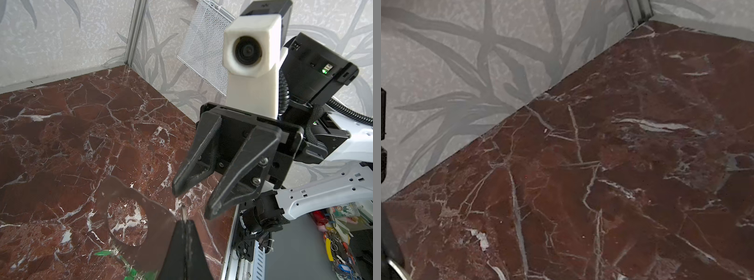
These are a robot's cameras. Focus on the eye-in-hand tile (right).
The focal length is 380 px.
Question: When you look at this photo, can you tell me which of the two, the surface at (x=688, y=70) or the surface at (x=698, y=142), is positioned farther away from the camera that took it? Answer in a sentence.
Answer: That's the surface at (x=688, y=70).

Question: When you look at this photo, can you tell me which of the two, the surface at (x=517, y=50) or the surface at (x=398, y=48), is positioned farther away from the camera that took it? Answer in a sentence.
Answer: That's the surface at (x=517, y=50).

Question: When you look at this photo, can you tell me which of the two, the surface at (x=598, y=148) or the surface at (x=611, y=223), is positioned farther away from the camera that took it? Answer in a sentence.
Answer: That's the surface at (x=598, y=148).

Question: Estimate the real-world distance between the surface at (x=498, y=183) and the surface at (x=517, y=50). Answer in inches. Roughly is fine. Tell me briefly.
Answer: Around 11 inches.

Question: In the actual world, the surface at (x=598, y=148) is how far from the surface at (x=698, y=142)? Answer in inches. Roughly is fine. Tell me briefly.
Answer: Best guess: 5 inches.

